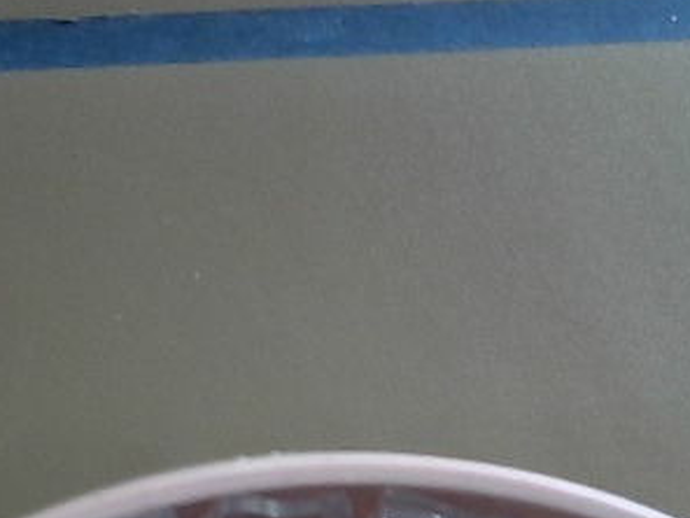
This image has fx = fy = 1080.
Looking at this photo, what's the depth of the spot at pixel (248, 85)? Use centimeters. 22.1
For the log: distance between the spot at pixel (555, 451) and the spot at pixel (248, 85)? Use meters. 0.100
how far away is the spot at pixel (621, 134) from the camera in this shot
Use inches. 9.3
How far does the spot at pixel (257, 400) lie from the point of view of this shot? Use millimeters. 223
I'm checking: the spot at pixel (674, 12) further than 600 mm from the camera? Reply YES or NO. NO
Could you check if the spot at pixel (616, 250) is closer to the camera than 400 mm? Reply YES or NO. YES
